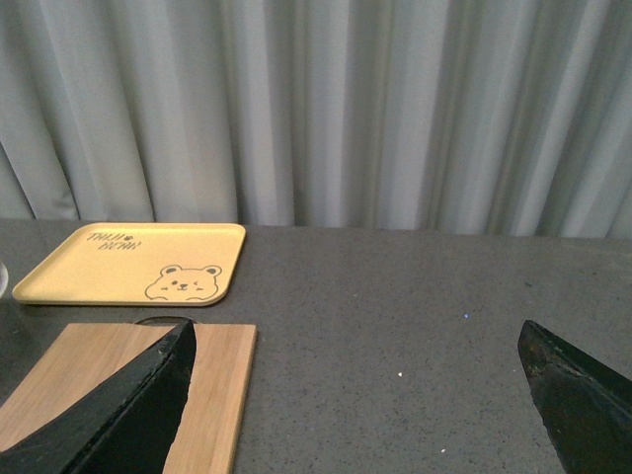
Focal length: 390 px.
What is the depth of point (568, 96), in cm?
61.8
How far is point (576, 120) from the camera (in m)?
0.65
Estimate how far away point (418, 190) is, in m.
0.72
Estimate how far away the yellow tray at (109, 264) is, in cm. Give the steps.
Actual size ≈ 31.6 cm
Opposite edges: (41, 263), (234, 265)
Size in the image = √((234 - 41)² + (265 - 263)²) = 193 px
Depth = focal length × actual size / size in the image = 390 × 31.6 / 193 = 63.9 cm
